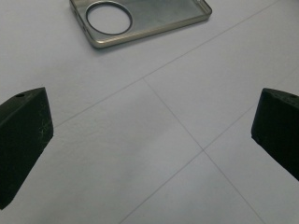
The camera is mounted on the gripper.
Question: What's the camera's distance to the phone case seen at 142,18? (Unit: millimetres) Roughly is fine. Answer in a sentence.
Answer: The phone case seen at 142,18 lies at roughly 245mm from the camera.

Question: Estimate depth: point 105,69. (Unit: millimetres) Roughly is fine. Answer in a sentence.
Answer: In camera coordinates, point 105,69 has a depth of 205mm.

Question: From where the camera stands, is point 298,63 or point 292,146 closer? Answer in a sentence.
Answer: Of point 298,63 and point 292,146, the shallower in depth is point 292,146.

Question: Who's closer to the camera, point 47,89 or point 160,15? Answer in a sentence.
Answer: Looking at point 47,89 and point 160,15, the camera sits closer to point 47,89.

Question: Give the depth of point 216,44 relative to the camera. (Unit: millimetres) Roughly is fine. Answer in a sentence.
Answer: The distance from the camera to point 216,44 is 255mm.

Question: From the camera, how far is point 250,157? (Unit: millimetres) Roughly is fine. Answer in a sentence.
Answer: By my estimate, point 250,157 is 200mm from the camera.

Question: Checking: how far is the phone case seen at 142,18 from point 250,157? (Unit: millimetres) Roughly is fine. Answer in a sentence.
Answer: The estimated distance from point 250,157 to the phone case seen at 142,18 is 195mm.

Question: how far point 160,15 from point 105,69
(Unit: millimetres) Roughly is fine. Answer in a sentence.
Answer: Point 160,15 and point 105,69 sit about 109mm from each other.

